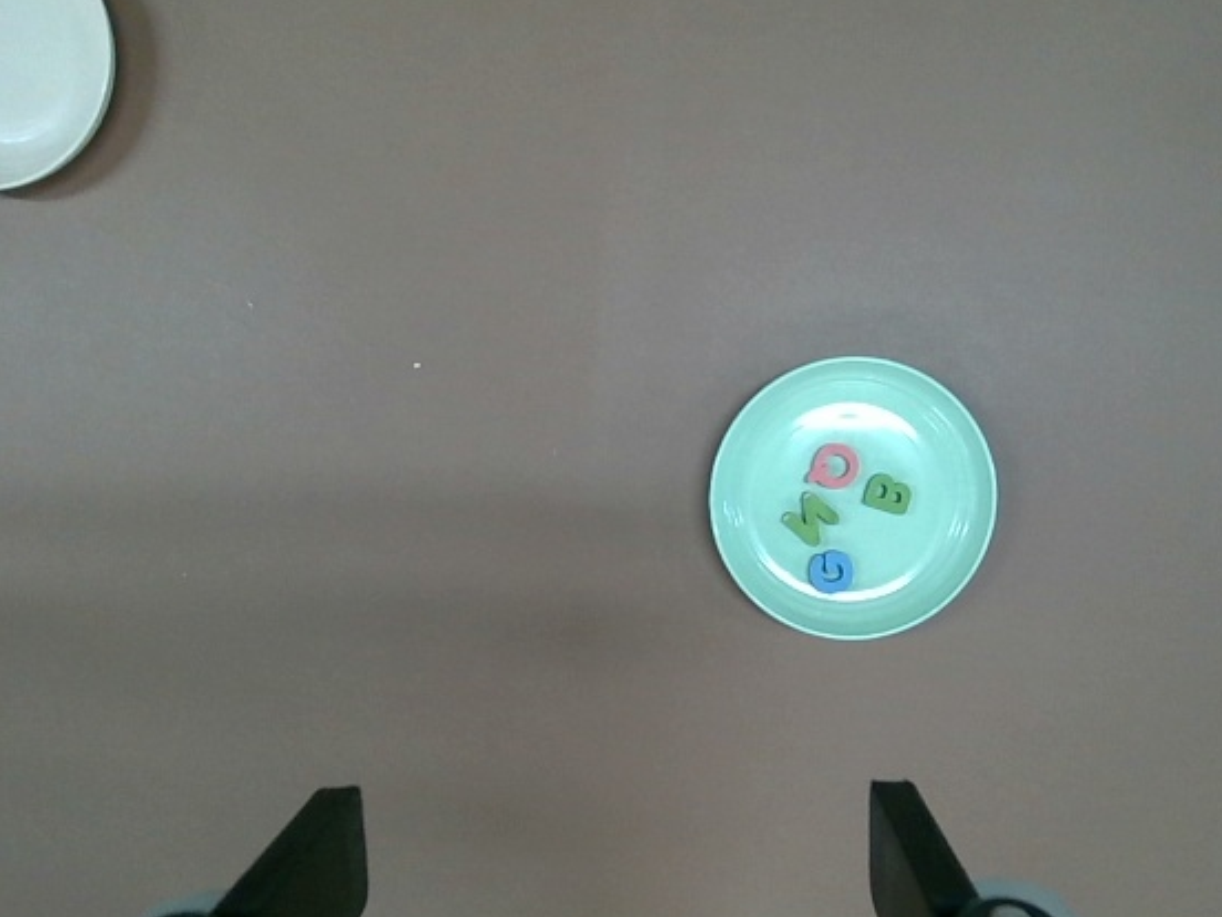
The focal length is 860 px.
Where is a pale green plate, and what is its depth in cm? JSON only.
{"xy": [853, 492], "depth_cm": 61.4}
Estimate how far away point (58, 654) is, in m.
0.668
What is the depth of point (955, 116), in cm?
58.9
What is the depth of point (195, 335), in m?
0.637
